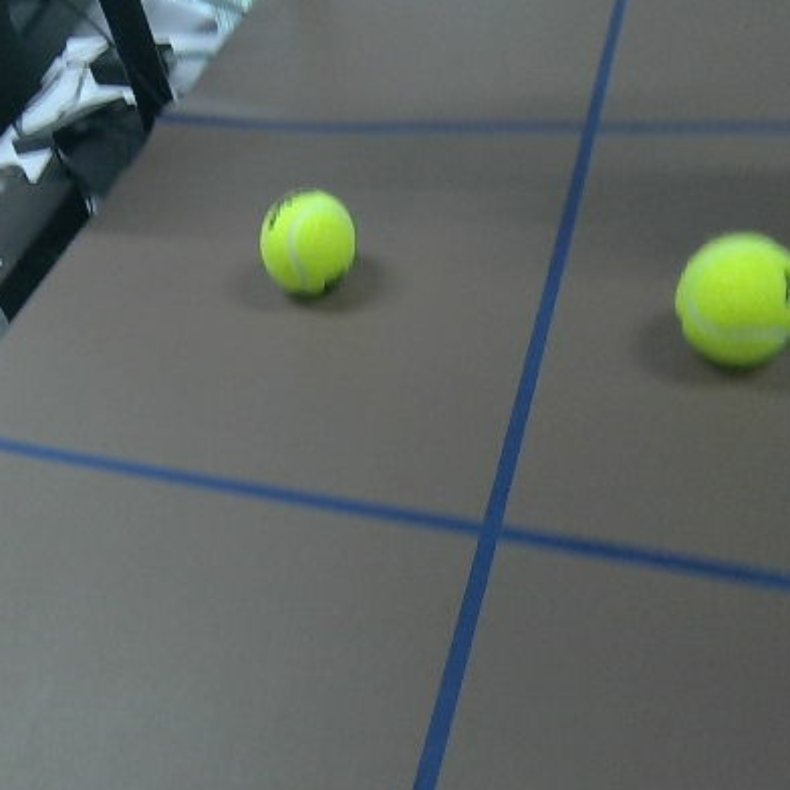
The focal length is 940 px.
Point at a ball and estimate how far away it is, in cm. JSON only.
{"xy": [738, 299], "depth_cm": 54.3}
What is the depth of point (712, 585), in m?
0.49
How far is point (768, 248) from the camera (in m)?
0.55
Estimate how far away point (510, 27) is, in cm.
92.0
